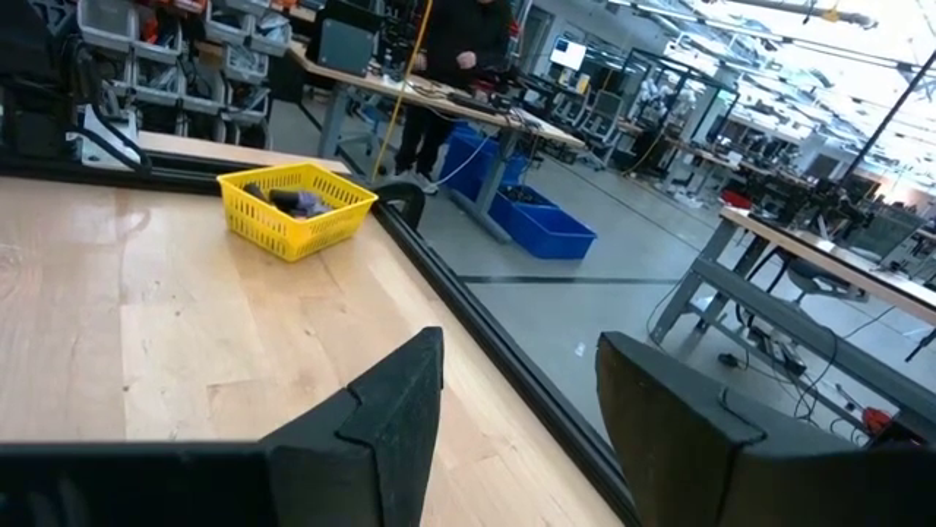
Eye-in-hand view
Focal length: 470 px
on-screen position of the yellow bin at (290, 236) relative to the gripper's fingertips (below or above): above
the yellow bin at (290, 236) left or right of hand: left
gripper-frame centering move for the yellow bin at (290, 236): 196 millimetres to the left; 85 millimetres down
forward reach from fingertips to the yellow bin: 362 millimetres
